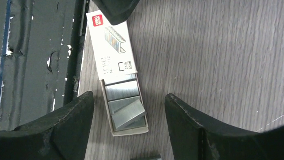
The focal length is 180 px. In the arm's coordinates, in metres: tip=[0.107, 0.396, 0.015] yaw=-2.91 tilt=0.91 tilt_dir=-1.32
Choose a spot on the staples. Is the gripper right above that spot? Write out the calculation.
Staples: pixel (123, 102)
Where the gripper would land: (128, 97)
Offset right in the picture ≈ -0.004 m
Offset up in the picture ≈ -0.003 m
Picture right, in the arm's axes = (cos(yaw), sin(yaw)) = (cos(-2.91), sin(-2.91)) = (-0.973, -0.230)
Picture up, in the arm's axes = (-sin(yaw), cos(yaw)) = (0.230, -0.973)
Move = offset right · picture right + offset up · picture up = -0.004 · (-0.973, -0.230) + (-0.003) · (0.230, -0.973) = (0.003, 0.004) m
Goal = tip + move = (0.107, 0.396) + (0.003, 0.004) = (0.110, 0.400) m
Length of the move = √(0.003² + 0.004²) = 0.005 m
Lined up (within 0.02 m)? 0.005 < 0.02, so yes
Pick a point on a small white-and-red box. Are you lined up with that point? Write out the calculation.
Small white-and-red box: pixel (111, 43)
Where the gripper would land: (128, 97)
Offset right in the picture ≈ -0.012 m
Offset up in the picture ≈ 0.043 m
Picture right, in the arm's axes = (cos(yaw), sin(yaw)) = (cos(-2.91), sin(-2.91)) = (-0.973, -0.230)
Picture up, in the arm's axes = (-sin(yaw), cos(yaw)) = (0.230, -0.973)
Move = offset right · picture right + offset up · picture up = -0.012 · (-0.973, -0.230) + 0.043 · (0.230, -0.973) = (0.022, -0.039) m
Goal = tip + move = (0.107, 0.396) + (0.022, -0.039) = (0.129, 0.357) m
Length of the move = √(0.022² + (-0.039)²) = 0.045 m
Lined up (within 0.02 m)? 0.045 ≥ 0.02, so no
